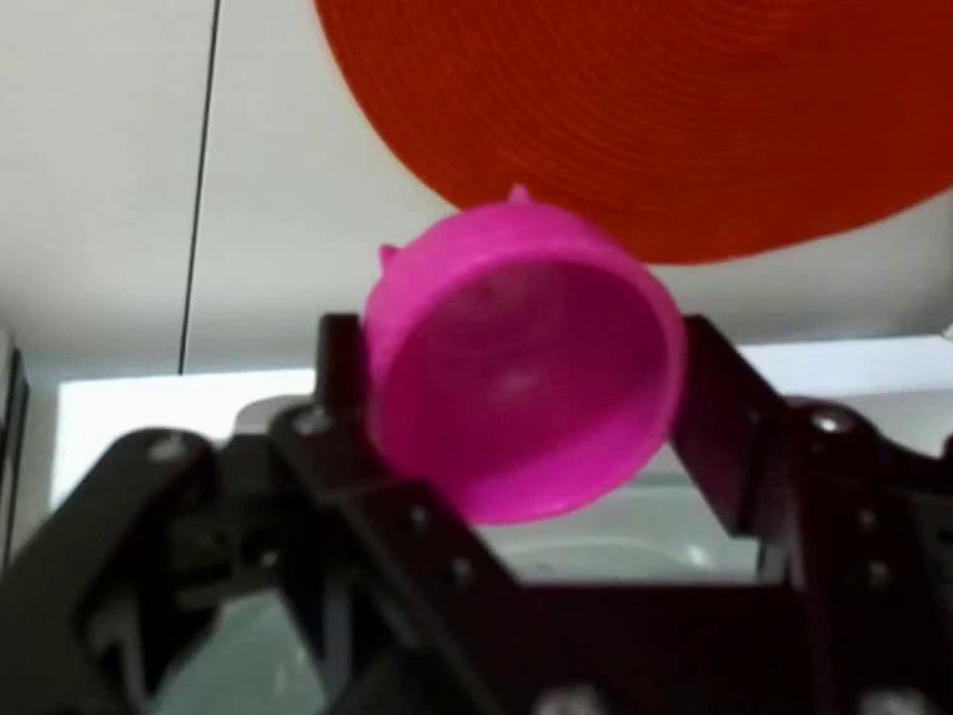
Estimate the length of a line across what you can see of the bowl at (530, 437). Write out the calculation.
Physical span: about 5.8 cm
Edge pixels: (448, 218), (587, 502)
Span in the image = sqrt((587 - 448)^2 + (502 - 218)^2) = 316 px
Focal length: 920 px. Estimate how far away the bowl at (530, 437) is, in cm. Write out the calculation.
Depth = focal length * physical span / span in the image = 920 * 5.8 / 316 = 16.9 cm
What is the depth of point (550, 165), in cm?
35.8
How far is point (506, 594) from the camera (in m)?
0.084
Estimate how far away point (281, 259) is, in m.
0.372
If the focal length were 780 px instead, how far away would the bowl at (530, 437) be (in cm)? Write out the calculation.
Depth = focal length * physical span / span in the image = 780 * 5.8 / 316 = 14.3 cm
